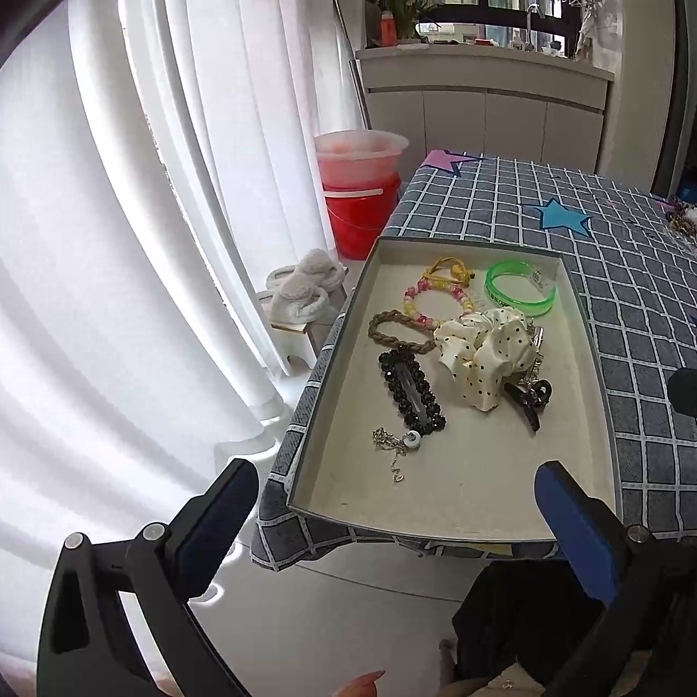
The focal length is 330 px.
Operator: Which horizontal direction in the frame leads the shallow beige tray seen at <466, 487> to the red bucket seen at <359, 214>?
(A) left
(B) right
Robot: A
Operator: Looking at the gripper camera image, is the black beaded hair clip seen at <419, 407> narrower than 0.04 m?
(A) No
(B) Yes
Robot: B
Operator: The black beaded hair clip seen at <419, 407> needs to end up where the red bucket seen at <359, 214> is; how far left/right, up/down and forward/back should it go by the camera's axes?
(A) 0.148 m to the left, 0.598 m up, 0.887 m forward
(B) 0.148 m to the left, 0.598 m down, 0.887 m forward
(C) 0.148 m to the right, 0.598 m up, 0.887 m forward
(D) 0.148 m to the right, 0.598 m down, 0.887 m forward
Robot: A
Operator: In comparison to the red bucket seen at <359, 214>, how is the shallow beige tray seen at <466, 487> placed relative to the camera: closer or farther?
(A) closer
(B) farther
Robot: A
